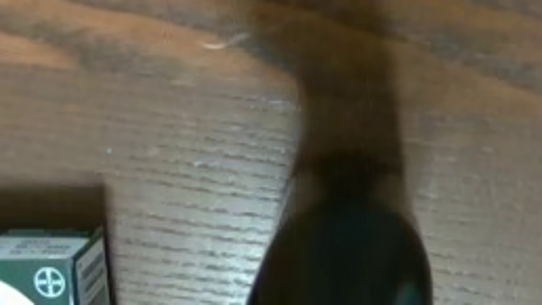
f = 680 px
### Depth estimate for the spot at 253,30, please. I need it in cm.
17.5

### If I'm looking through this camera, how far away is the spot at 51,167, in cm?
18.8

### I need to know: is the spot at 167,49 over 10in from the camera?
No.

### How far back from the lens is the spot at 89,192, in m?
0.189

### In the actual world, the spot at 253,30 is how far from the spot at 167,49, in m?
0.023

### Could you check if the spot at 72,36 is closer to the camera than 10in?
Yes.

